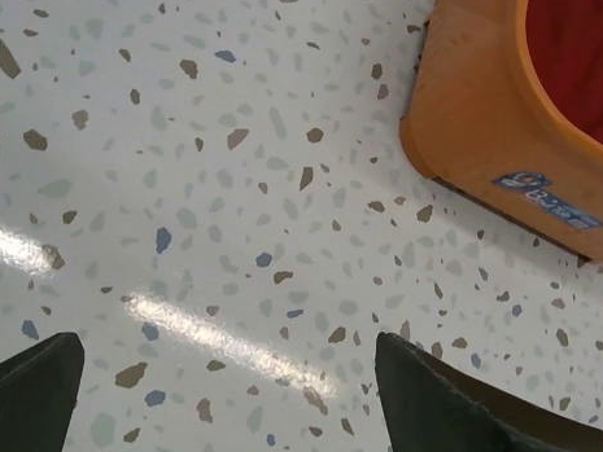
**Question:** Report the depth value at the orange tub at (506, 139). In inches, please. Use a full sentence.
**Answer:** The range from the camera to the orange tub at (506, 139) is 16.0 inches.

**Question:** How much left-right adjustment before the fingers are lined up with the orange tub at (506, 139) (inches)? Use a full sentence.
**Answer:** The lateral shift required before the jaws line up with the orange tub at (506, 139) is 8.4 inches to the right.

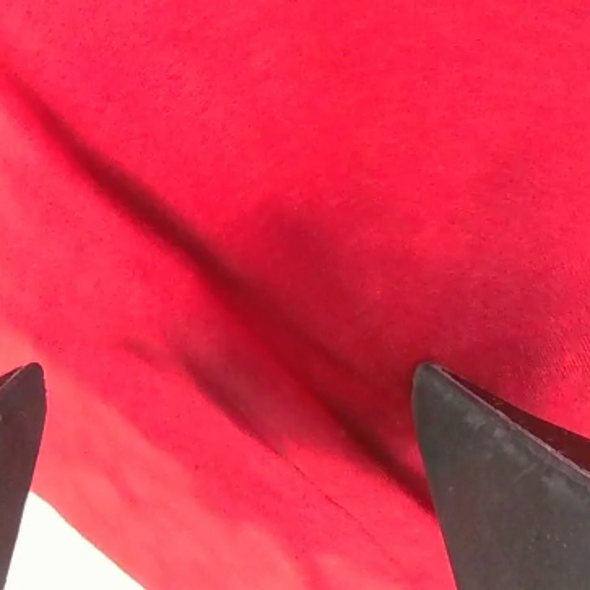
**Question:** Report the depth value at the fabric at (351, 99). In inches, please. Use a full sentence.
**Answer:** The range from the camera to the fabric at (351, 99) is 4.7 inches.

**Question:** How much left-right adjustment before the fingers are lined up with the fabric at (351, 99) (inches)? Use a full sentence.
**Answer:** The lateral shift required before the jaws line up with the fabric at (351, 99) is 0.9 inches to the right.

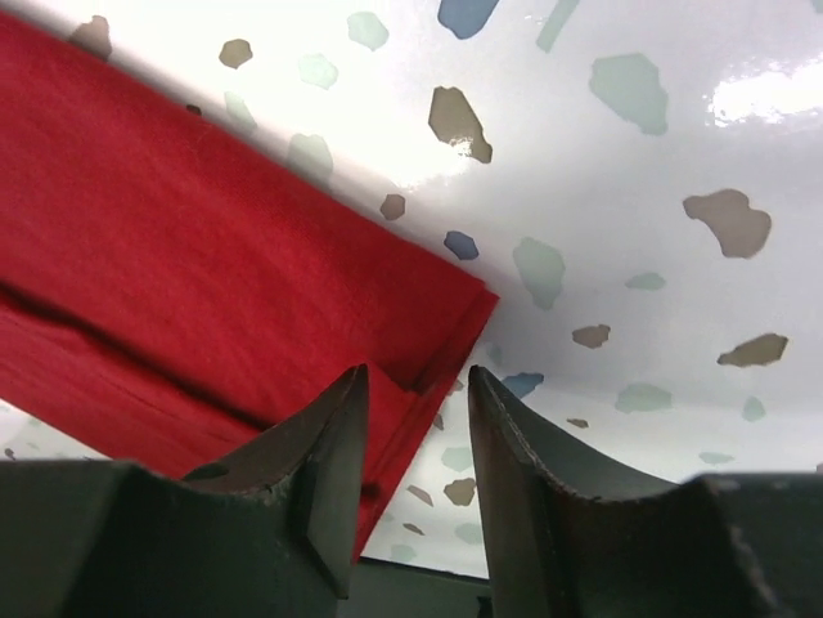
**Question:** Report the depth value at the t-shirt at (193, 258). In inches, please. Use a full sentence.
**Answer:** The range from the camera to the t-shirt at (193, 258) is 6.3 inches.

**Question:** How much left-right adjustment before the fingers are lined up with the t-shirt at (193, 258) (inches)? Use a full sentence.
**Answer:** The lateral shift required before the jaws line up with the t-shirt at (193, 258) is 2.8 inches to the left.

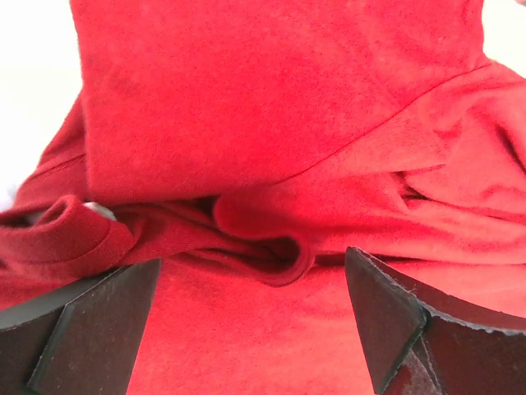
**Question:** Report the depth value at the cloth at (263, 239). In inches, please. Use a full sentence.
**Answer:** The range from the camera to the cloth at (263, 239) is 5.6 inches.

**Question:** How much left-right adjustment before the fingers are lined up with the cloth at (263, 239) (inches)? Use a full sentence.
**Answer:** The lateral shift required before the jaws line up with the cloth at (263, 239) is 0.2 inches to the right.

